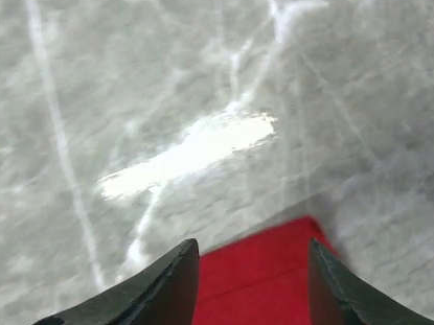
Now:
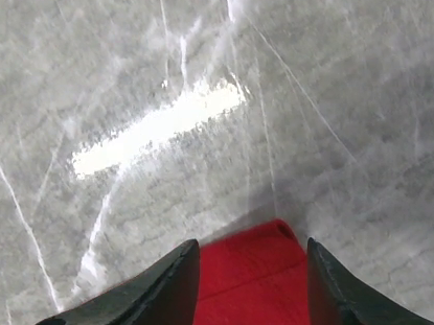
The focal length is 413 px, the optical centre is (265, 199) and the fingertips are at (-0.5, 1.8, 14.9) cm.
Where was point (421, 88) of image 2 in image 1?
out of view
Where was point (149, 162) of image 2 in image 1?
[197, 162]
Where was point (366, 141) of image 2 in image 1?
[392, 149]
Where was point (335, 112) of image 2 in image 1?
[364, 122]
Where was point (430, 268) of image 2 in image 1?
out of view
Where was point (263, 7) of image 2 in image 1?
[305, 30]
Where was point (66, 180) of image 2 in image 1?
[122, 175]
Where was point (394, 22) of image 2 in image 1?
[420, 45]
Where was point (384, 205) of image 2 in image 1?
[406, 208]
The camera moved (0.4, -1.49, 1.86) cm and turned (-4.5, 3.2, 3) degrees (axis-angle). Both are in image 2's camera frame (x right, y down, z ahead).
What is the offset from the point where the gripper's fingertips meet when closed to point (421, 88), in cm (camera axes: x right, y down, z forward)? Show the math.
Same point in image 1: out of view, so can't triangulate
Depth by eye ≈ 14.0 cm
Right of the camera = (x − centre x) × depth / focal length = (421 − 265) × 14.0 / 413 = 5.3 cm
Down from the camera = (y − centre y) × depth / focal length = (88 − 199) × 14.0 / 413 = -3.8 cm
Offset = (right, down, depth) − fingertips = (5.3, -3.8, 14.0) − (-0.5, 1.8, 14.9) = (5.8, -5.6, -0.9) cm
Would closing now pinch that exact spot? no
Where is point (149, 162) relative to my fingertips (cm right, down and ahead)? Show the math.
Same point in image 1: (197, 162)
Lens distortion: small
Corrected for the turn = (197, 162) rotated by (4.5, -3.2, -3) degrees = (170, 133)
Parallax in y = 133 − 162 = -29 px
Pixels from centre = 133 − 199 = -66 px
Depth = (focal length × move down − pixels from centre × move ahead) / parallax = (413 × (-1.49) − (-66) × 1.86) / (-29) = (-615.37 − (-122.76)) / (-29) = -492.61 / (-29) = 17.0 cm
Right of the camera = (x − centre x) × depth / focal length = (149 − 265) × 17.0 / 413 = -4.8 cm
Down from the camera = (y − centre y) × depth / focal length = (162 − 199) × 17.0 / 413 = -1.5 cm
Offset = (right, down, depth) − fingertips = (-4.8, -1.5, 17.0) − (-0.5, 1.8, 14.9) = (-4.3, -3.3, 2.1) cm
Would closing now pinch that exact spot? no
